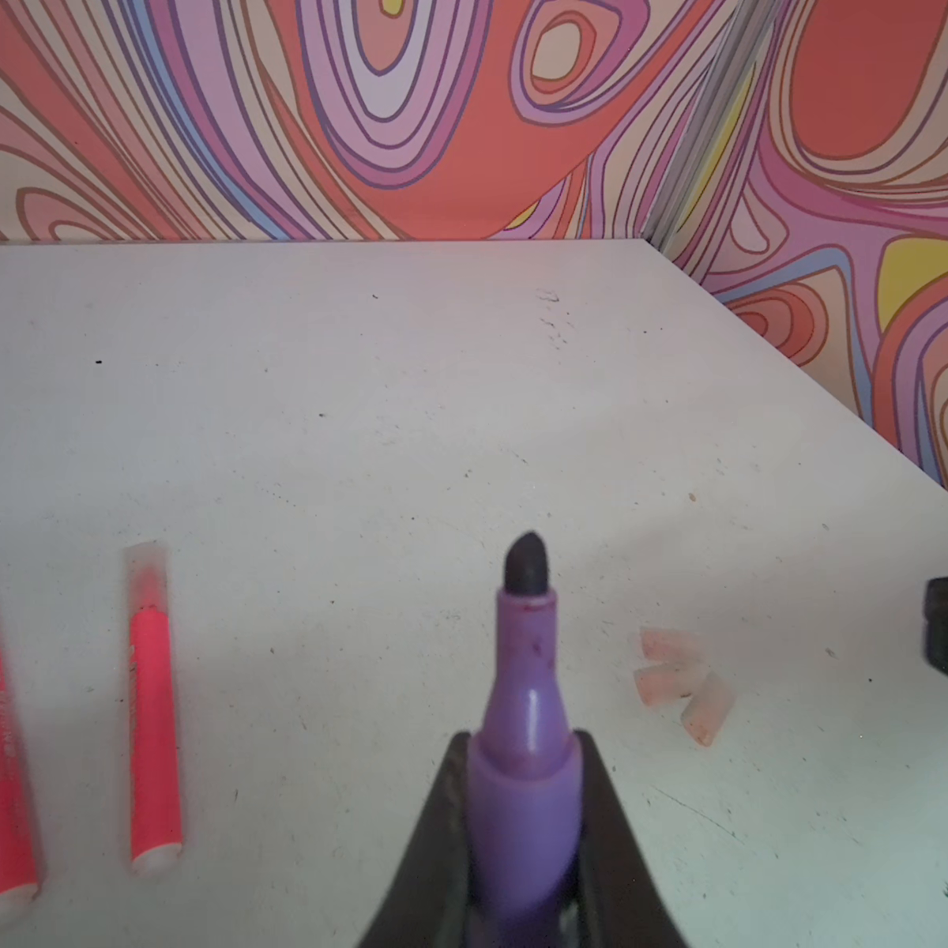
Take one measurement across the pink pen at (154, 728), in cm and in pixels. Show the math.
Actual size: about 13.5 cm
Endpoints: (151, 543), (157, 872)
Size in the image = sqrt((157 - 151)^2 + (872 - 543)^2) = 329 px
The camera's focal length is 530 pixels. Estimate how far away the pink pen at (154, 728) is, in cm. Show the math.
Depth = focal length * actual size / size in the image = 530 * 13.5 / 329 = 21.7 cm
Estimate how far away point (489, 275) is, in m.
0.583
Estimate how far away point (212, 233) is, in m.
0.500
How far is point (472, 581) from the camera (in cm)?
31.7
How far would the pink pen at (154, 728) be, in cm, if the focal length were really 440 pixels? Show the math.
Depth = focal length * actual size / size in the image = 440 * 13.5 / 329 = 18.1 cm
